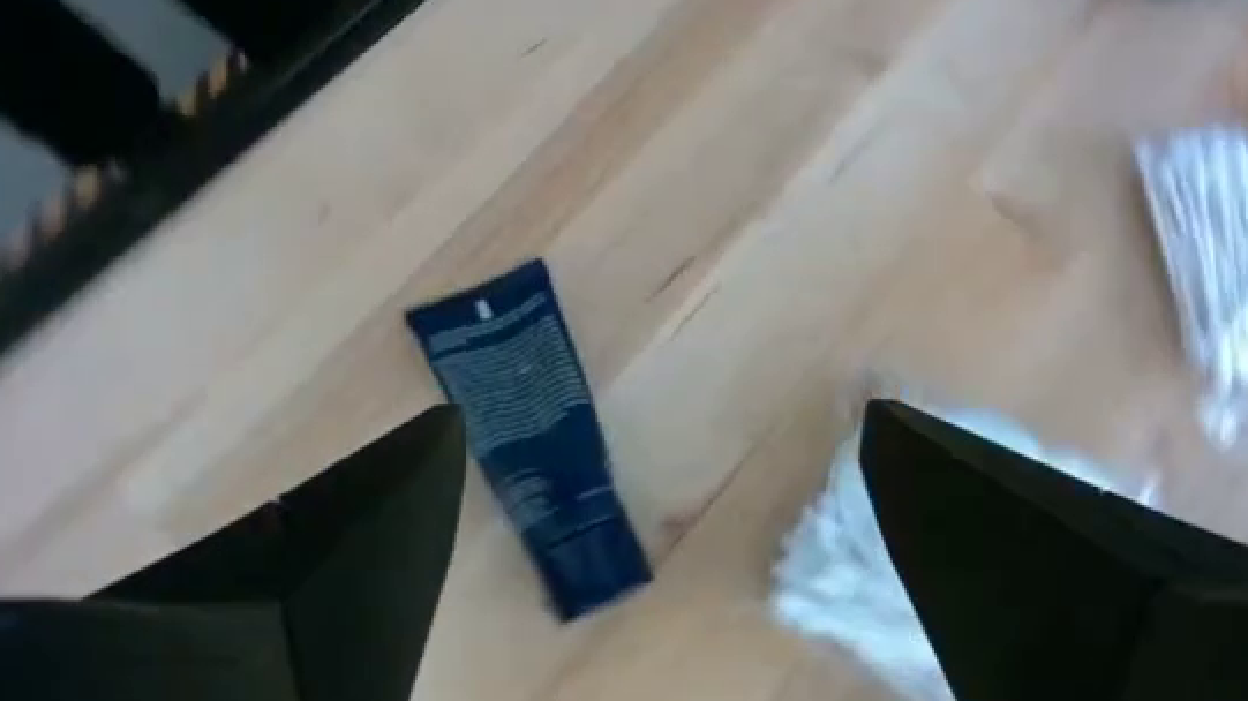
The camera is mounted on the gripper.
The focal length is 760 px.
Ignore everything else; how wide is the blue tube at column 492, row 330?
I'd put it at 3.4 centimetres.
Longest visible extent of the blue tube at column 492, row 330?
Roughly 9.9 centimetres at its longest.
